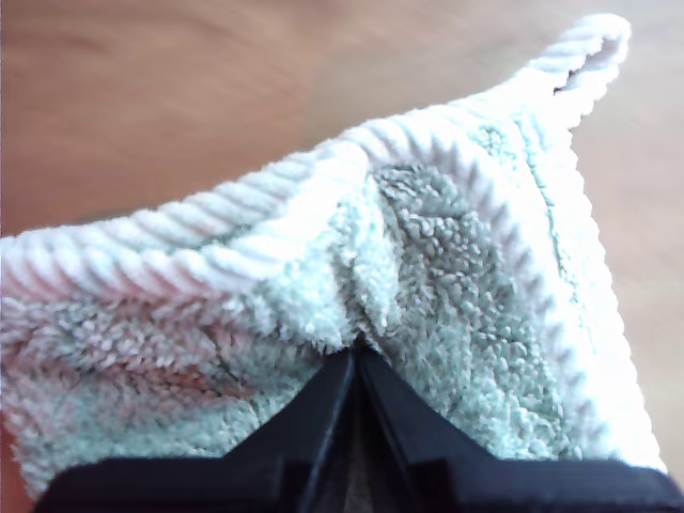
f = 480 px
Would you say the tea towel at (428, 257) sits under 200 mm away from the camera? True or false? true
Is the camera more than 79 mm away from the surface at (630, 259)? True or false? true
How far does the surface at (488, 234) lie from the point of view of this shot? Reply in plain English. Roughly 111 mm from the viewpoint.
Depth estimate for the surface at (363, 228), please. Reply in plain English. Depth: 109 mm.
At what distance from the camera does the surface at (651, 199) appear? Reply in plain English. Roughly 131 mm from the viewpoint.
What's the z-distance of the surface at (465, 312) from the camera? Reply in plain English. The depth is 116 mm.
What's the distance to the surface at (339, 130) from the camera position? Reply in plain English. It's roughly 127 mm from the lens.
